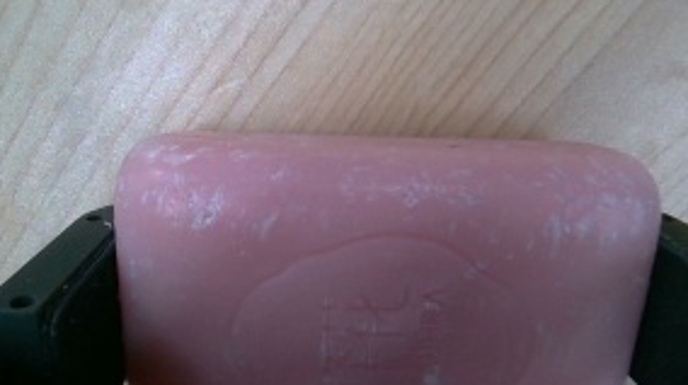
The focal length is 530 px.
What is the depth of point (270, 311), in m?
0.071
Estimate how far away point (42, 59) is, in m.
0.094
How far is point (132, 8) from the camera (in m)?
0.091
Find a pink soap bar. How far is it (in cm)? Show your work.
Pixel: (386, 286)
Edges: (121, 298), (637, 313)
Apparent span = √((637 - 121)² + (313 - 298)²) = 516 px
Real span ≈ 7.3 cm
Distance from the camera = focal length × real span / apparent span = 530 × 7.3 / 516 = 7.5 cm
